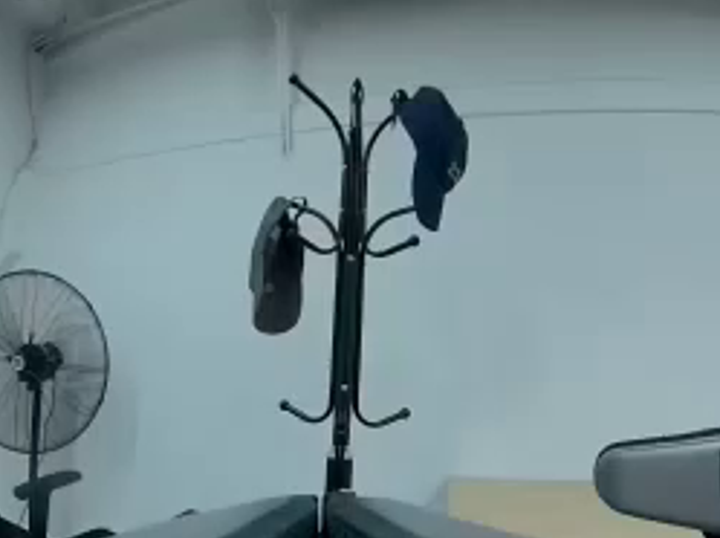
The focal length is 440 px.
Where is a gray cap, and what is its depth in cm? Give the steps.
Position in the image: (273, 267)
Endpoints: (273, 334), (280, 198)
Apparent span = √((280 − 273)² + (334 − 198)²) = 136 px
True span ≈ 30.6 cm
Distance from the camera = focal length × true span ÷ apparent span = 440 × 30.6 ÷ 136 = 99.0 cm
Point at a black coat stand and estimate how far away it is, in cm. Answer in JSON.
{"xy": [342, 310], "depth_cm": 85.3}
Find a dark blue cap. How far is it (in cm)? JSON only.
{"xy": [435, 143], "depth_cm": 78.4}
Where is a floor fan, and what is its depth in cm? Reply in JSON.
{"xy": [27, 348], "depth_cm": 170.4}
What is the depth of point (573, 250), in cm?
156.0
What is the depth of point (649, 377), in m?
1.402
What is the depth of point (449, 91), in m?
1.801
